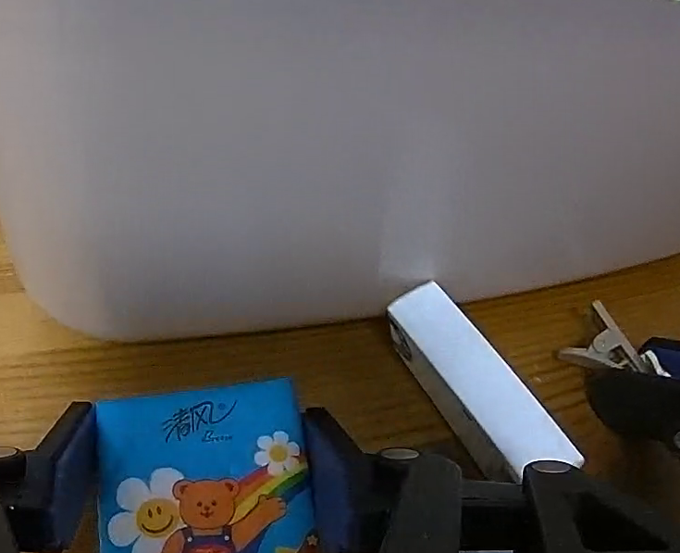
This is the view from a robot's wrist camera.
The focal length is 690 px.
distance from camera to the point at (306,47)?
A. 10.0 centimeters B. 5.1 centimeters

A.

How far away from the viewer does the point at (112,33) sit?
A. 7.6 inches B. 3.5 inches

B.

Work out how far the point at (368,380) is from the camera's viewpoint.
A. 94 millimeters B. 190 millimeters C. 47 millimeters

B.

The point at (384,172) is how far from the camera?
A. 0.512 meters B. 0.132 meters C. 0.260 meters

B.

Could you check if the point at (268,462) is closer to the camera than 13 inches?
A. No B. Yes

B.

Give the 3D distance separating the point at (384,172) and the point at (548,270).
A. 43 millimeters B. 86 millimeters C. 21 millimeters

B.

